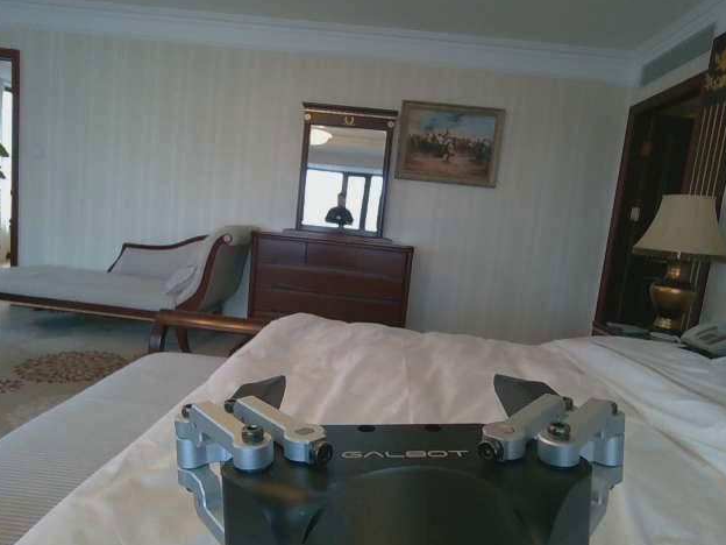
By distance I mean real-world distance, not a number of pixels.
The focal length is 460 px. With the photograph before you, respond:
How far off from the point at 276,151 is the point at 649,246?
2668mm

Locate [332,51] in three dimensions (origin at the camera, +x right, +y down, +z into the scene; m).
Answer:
(-0.236, -1.707, 3.569)

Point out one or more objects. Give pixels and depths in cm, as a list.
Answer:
- bed [376,366]: 125.2 cm

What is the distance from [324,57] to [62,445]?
10.778ft

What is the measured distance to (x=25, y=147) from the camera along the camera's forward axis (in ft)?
12.268

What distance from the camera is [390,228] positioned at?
370.1 cm

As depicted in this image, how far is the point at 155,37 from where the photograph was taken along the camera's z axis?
3609 mm

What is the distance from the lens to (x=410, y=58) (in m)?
3.553

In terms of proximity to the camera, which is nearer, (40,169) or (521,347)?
(521,347)

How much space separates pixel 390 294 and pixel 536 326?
1323 millimetres

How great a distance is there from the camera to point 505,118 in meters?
3.574

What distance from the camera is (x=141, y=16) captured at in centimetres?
356.5

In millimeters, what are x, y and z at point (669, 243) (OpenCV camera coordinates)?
(1546, -144, 2287)

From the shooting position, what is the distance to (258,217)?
3.726 meters

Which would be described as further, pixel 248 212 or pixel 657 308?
pixel 248 212

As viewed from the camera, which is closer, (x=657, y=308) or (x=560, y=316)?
(x=657, y=308)

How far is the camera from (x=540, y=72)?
11.592 feet

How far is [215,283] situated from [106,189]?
143.2cm
